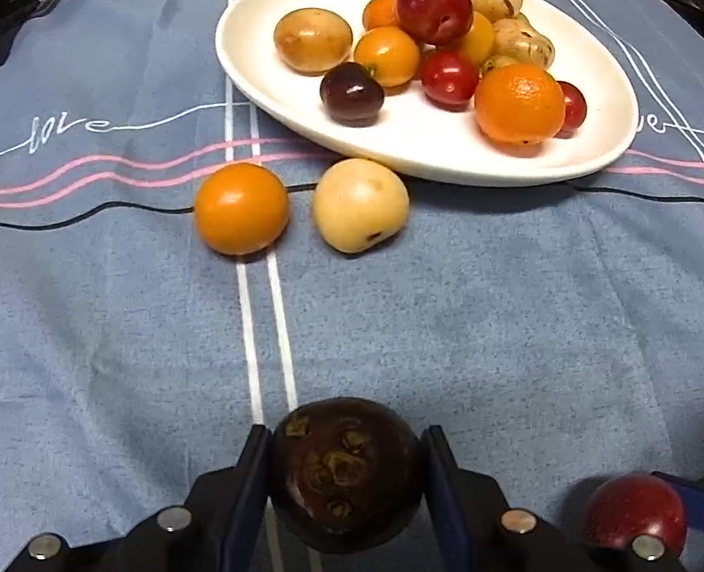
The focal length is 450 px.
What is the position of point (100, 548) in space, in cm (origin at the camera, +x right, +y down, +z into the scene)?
(-5.1, 5.2, 6.8)

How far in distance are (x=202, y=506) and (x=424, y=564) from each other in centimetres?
8.9

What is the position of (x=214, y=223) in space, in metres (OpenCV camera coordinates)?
(-0.053, -0.025, 0.166)

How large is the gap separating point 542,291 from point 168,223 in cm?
16.9

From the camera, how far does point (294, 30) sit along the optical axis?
216 mm

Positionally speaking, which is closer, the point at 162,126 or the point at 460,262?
the point at 460,262

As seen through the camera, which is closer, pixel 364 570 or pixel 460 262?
pixel 364 570

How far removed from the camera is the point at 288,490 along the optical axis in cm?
10.0

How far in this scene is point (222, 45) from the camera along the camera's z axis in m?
0.20

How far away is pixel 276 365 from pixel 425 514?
7.7cm

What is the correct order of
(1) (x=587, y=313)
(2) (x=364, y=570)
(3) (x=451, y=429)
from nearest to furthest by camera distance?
(2) (x=364, y=570) → (3) (x=451, y=429) → (1) (x=587, y=313)

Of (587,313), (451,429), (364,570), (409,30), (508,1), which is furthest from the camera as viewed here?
(508,1)

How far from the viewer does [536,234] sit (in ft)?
0.65

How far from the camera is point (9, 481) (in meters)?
0.13

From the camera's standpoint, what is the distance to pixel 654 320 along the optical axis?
17.9 centimetres

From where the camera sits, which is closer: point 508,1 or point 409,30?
point 409,30

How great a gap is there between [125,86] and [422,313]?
234mm

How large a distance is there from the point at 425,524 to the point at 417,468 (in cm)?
4.9

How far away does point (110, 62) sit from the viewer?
0.846 feet

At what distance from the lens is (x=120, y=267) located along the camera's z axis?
178 mm

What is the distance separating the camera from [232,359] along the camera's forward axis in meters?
0.16

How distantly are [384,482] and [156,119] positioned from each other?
0.23 m

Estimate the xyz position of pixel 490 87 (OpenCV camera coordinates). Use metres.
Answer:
(0.066, -0.096, 0.192)
